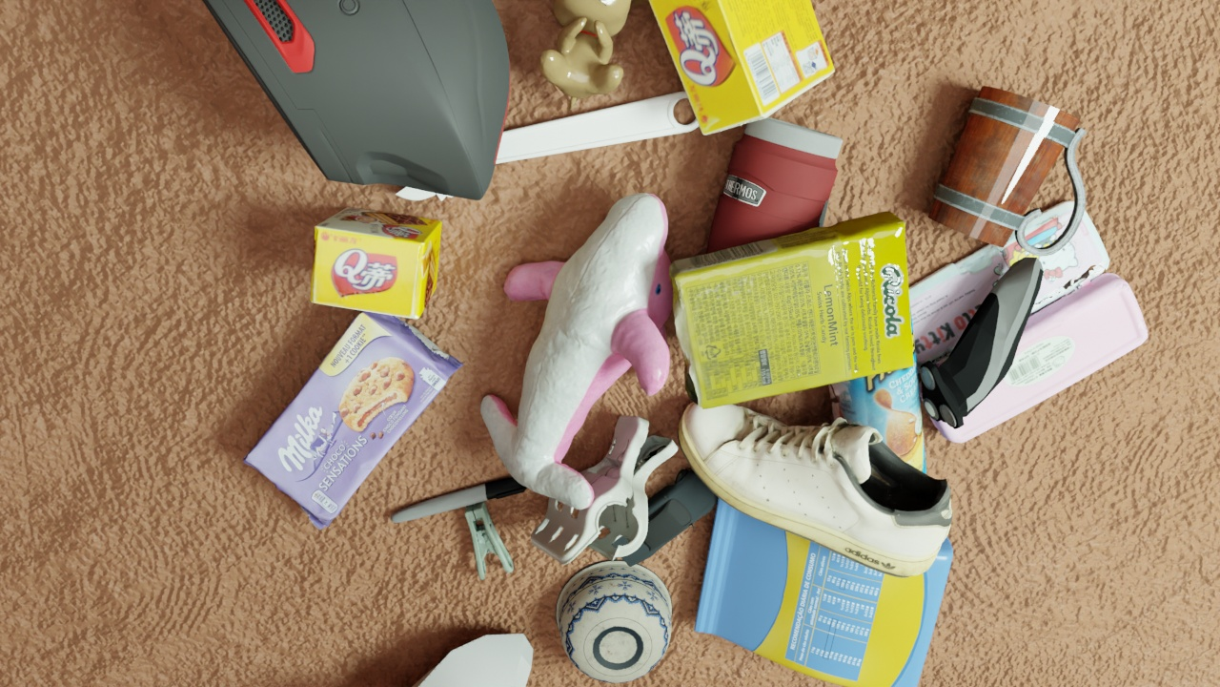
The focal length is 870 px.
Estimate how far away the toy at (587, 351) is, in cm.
73.7
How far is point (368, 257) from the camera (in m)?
0.67
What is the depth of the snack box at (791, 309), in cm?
67.8
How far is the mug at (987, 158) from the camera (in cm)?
71.5
